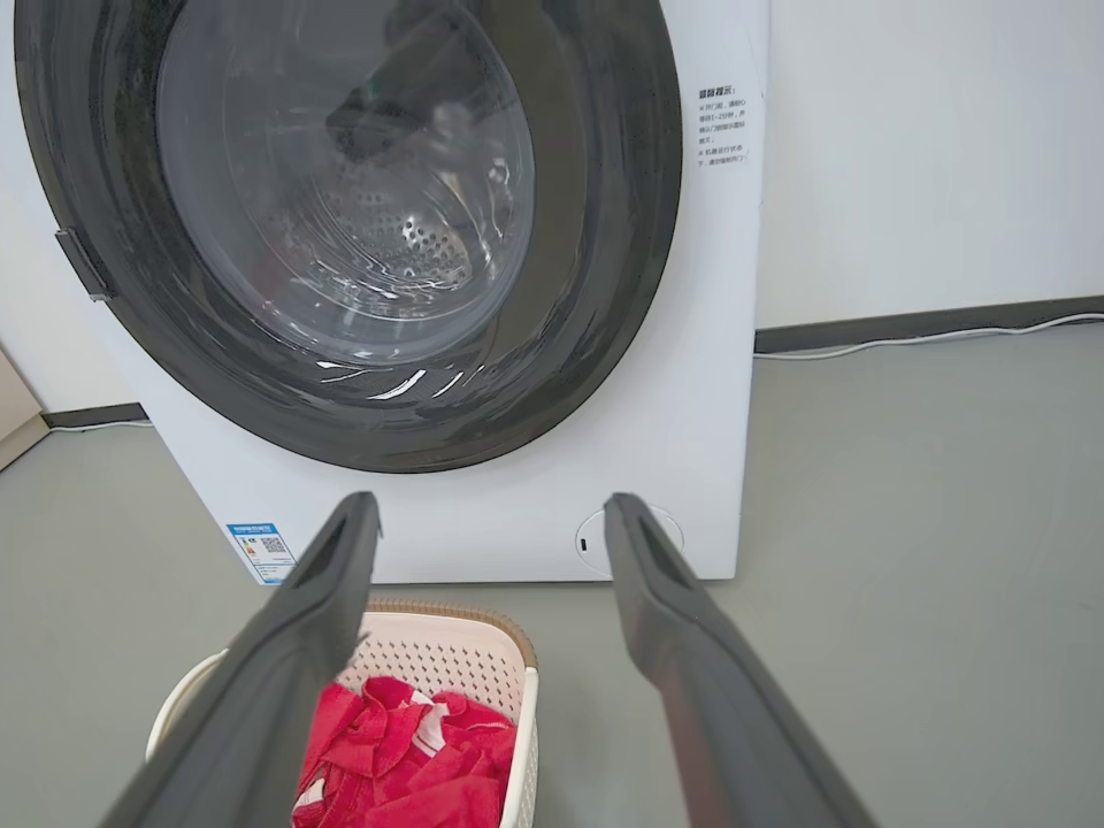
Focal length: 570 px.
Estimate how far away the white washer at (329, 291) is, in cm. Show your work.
Actual size ≈ 57.4 cm
Edge pixels: (90, 291), (753, 291)
Size in pixels = 753 - 90 = 663 px
Depth = focal length * actual size / size in pixels = 570 * 57.4 / 663 = 49.3 cm
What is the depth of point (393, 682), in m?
0.587
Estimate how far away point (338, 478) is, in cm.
62.8
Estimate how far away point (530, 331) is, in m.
0.456
